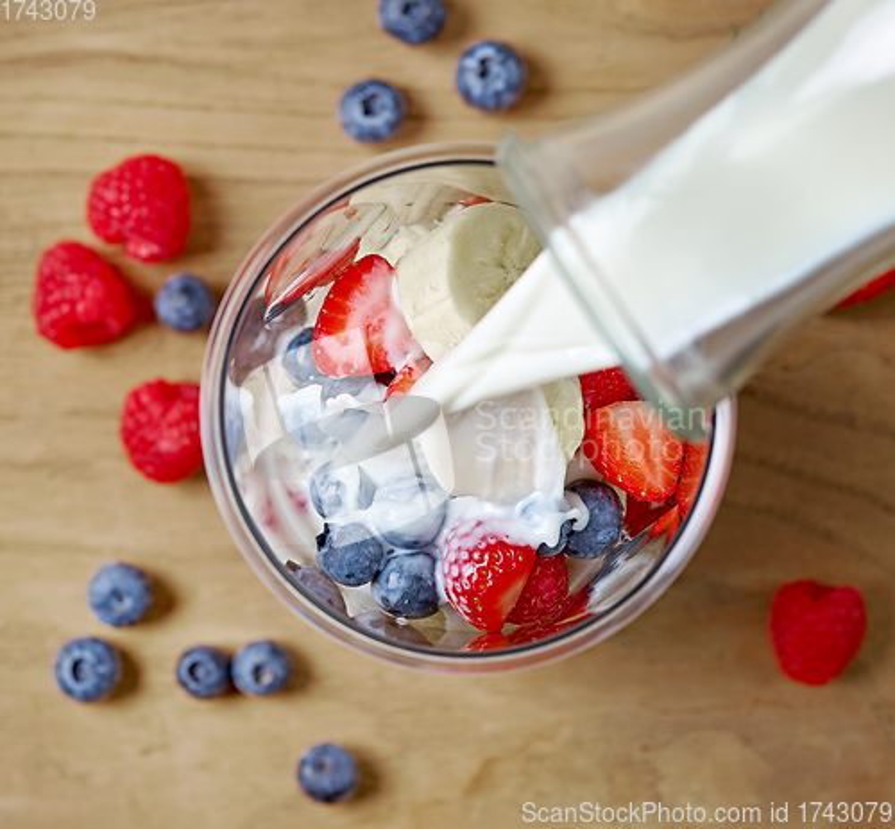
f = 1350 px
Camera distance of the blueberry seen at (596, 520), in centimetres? About 24.1 centimeters.
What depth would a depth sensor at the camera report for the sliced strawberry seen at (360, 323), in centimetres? 23.8 centimeters from the camera.
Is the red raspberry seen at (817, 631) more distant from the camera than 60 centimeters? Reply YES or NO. NO
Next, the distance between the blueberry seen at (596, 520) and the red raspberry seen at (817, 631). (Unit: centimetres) I'd say 7.4 centimeters.
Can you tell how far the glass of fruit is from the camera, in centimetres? The camera is 23.5 centimeters from the glass of fruit.
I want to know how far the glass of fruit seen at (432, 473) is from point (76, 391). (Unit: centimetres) Roughly 10.3 centimeters in a straight line.
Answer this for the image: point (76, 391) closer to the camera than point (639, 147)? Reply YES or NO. NO
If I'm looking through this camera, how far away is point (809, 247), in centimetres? That's 18.1 centimeters.
